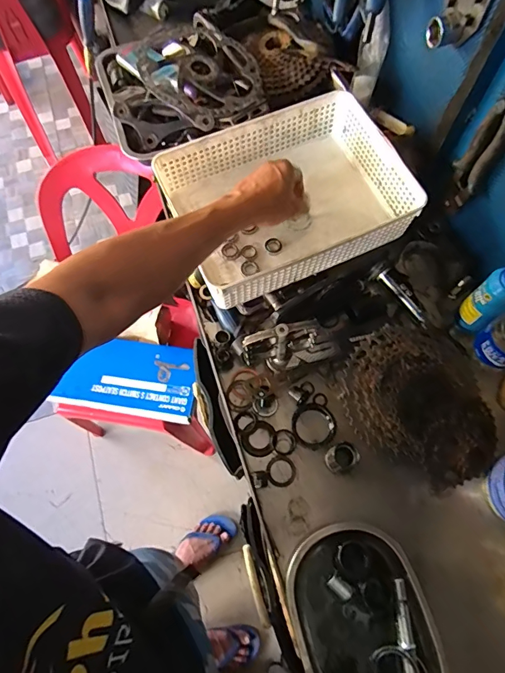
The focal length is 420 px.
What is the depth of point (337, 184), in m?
0.591
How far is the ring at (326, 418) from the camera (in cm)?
57.9
